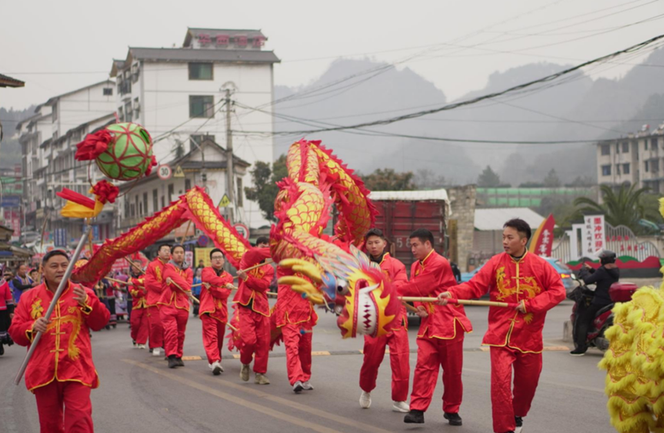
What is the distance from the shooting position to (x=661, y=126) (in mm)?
77688

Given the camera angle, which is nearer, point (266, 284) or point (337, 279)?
point (337, 279)

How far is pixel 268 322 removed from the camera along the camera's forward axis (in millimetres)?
9844

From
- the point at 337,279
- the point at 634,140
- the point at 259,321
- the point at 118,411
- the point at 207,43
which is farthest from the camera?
the point at 634,140

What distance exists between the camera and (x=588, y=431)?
6.81 meters

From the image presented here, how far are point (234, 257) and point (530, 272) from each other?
14.4ft

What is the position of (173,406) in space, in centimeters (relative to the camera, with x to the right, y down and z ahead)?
(-168, 202, 823)

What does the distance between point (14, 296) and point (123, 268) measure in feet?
31.3

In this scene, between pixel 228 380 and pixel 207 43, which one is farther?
pixel 207 43

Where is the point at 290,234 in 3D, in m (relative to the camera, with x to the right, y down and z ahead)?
(-0.33, 0.14, 6.02)

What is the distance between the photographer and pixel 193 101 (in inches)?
2174

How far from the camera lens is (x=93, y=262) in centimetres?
1167

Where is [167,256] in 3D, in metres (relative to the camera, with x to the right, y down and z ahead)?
(-2.63, 0.64, 12.36)

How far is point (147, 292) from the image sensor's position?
40.6ft

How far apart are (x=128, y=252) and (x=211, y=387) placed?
118 inches

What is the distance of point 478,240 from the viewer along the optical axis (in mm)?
44562

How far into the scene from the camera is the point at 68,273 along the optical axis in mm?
5504

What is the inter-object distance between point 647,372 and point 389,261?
3377 mm

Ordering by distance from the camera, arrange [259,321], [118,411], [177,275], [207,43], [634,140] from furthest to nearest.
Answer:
[634,140] > [207,43] > [177,275] > [259,321] > [118,411]

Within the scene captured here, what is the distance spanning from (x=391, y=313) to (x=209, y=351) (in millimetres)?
6223

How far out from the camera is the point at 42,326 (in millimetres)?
5422

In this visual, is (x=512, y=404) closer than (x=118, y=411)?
Yes

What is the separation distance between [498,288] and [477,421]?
145cm
